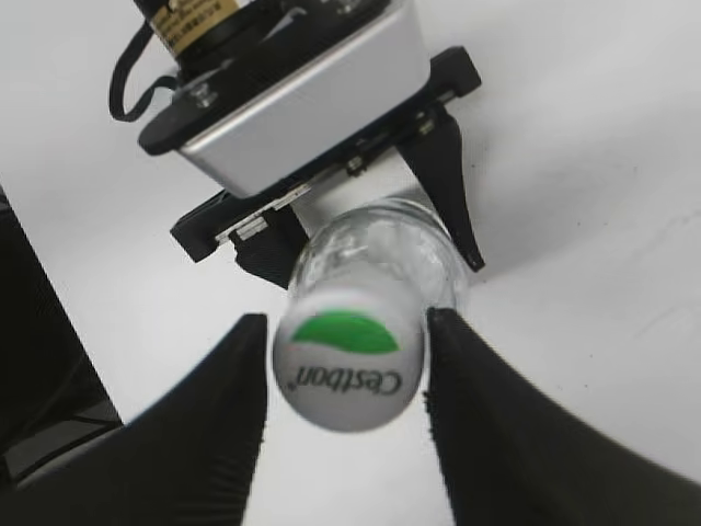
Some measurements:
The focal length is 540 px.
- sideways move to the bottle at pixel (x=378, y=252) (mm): 10 right
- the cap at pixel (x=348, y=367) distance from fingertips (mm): 15
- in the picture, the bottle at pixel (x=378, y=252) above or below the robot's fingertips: above
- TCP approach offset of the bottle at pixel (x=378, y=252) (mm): 39
